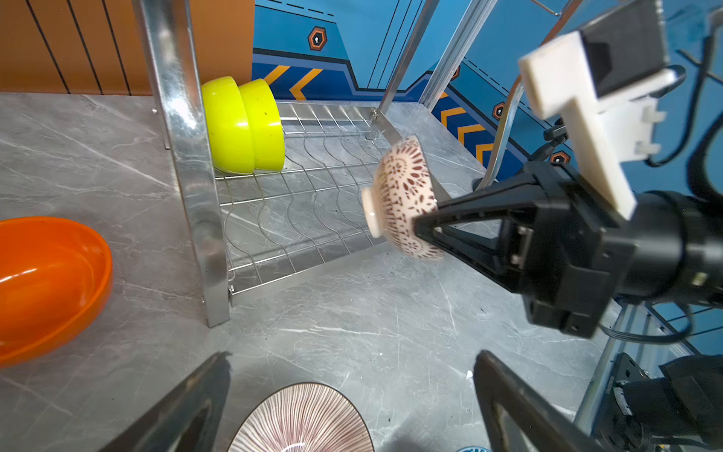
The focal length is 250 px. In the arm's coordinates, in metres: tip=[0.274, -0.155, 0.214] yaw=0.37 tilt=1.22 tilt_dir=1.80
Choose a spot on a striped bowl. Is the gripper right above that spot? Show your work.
Striped bowl: at (300, 422)
Going straight down, the gripper lands at: (285, 418)
Gap right in the image ≈ 0.015 m
Gap up in the image ≈ -0.002 m
Image right, in the arm's axes = (cos(yaw), sin(yaw)) = (cos(0.37), sin(0.37)) = (0.932, 0.362)
Image up, in the arm's axes = (-sin(yaw), cos(yaw)) = (-0.362, 0.932)
Move = gap right × image right + gap up × image up = 0.015 × (0.932, 0.362) + (-0.002) × (-0.362, 0.932) = (0.015, 0.004) m
Target = tip + move = (0.274, -0.155) + (0.015, 0.004) = (0.289, -0.151) m
Distance to move = √(0.015² + 0.004²) = 0.016 m
Lined up (within 0.02 m)? 0.016 < 0.02, so yes
